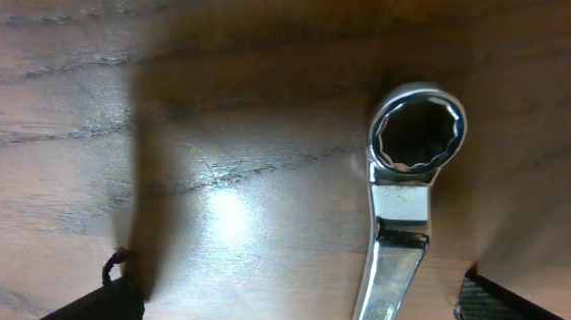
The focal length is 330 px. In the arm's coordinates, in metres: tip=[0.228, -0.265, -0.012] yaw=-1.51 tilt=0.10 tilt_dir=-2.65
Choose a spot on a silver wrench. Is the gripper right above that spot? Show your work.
Silver wrench: at (417, 131)
Spot straight below the gripper: (296, 296)
Offset right in the image ≈ 0.023 m
Offset up in the image ≈ 0.054 m
Image right, in the arm's axes = (cos(yaw), sin(yaw)) = (cos(-1.51), sin(-1.51)) = (0.061, -0.998)
Image up, in the arm's axes = (-sin(yaw), cos(yaw)) = (0.998, 0.061)
Move = offset right × image right + offset up × image up = 0.023 × (0.061, -0.998) + 0.054 × (0.998, 0.061) = (0.055, -0.020) m
Target = tip + move = (0.228, -0.265) + (0.055, -0.020) = (0.283, -0.285) m
Distance to move = √(0.055² + (-0.020)²) = 0.059 m
Lined up (within 0.02 m)? 0.059 ≥ 0.02, so no
